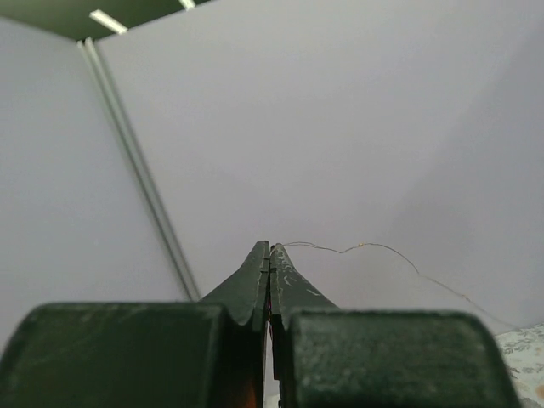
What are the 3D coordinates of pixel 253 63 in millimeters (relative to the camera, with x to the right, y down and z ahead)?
(-40, -294, 674)

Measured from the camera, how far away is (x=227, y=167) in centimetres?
72.6

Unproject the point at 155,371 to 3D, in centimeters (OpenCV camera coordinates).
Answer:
(-1.1, 1.5, 3.0)

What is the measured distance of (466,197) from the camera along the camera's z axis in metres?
0.74

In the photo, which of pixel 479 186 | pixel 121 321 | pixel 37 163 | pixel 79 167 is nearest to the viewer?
pixel 121 321

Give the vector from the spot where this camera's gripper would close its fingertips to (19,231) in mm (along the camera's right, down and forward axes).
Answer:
(-320, 12, 266)

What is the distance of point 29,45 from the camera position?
530 millimetres

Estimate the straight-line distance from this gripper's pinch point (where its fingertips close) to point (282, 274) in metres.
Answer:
0.05

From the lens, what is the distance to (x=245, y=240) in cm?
76.6

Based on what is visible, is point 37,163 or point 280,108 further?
point 280,108

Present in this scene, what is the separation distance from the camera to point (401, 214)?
29.51 inches

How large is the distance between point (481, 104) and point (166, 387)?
2.732 feet

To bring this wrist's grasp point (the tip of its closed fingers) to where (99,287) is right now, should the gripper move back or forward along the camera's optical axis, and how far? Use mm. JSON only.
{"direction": "forward", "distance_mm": 359}

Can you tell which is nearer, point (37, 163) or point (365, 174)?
point (37, 163)

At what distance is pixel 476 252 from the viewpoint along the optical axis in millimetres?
771

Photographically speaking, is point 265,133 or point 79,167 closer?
point 79,167

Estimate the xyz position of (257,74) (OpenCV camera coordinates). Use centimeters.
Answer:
(-3.3, -27.3, 67.9)

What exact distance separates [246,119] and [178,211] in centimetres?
25.4

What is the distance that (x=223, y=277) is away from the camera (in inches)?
31.03

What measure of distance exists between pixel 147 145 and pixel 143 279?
0.28m

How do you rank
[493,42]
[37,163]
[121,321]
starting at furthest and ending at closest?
1. [493,42]
2. [37,163]
3. [121,321]

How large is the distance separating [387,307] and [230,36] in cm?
70.6

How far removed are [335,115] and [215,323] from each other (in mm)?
707

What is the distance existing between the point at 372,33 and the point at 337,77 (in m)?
0.11

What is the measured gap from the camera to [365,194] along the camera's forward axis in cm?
73.8

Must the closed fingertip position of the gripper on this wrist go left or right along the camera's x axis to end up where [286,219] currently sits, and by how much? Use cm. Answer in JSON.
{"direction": "right", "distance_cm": 3.3}

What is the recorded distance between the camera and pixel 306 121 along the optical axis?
0.70m
